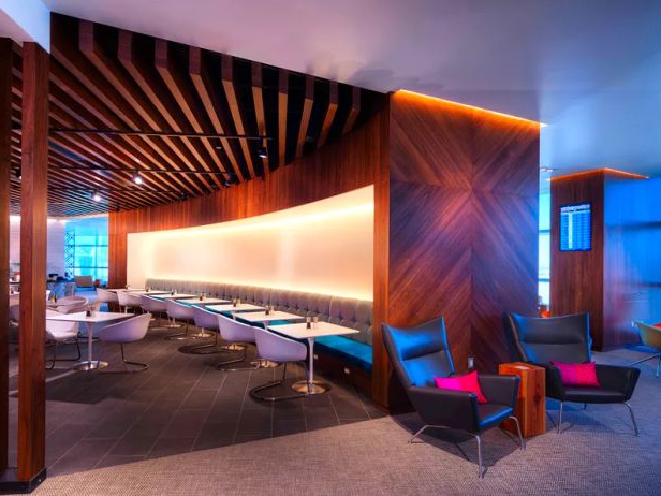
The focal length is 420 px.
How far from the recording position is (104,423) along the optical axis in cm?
414

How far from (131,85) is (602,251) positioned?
26.9 feet

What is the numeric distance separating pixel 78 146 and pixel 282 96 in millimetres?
3737

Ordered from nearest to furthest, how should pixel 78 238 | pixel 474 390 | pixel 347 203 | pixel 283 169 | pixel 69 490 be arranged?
pixel 69 490 → pixel 474 390 → pixel 347 203 → pixel 283 169 → pixel 78 238

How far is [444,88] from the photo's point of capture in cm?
447

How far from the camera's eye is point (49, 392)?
5099mm

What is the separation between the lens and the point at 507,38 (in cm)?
344

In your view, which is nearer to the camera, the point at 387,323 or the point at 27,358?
the point at 27,358

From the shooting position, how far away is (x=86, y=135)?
583cm

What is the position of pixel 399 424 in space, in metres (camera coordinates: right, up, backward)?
(0.69, -1.76, -4.21)

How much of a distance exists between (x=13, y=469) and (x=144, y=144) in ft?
14.7

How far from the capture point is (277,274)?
896 cm

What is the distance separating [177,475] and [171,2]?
348 cm

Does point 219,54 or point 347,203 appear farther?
point 347,203

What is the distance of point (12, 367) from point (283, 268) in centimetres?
463

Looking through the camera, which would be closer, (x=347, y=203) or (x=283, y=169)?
(x=347, y=203)

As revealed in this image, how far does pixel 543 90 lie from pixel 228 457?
4657 millimetres

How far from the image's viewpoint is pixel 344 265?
704 centimetres

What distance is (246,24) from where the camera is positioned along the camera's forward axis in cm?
335

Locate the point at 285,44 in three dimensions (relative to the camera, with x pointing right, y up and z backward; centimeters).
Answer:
(-38, 176, -366)

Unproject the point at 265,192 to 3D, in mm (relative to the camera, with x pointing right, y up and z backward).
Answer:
(-1250, 1065, -8185)

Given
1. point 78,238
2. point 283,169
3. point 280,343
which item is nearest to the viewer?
point 280,343

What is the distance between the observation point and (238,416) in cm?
437
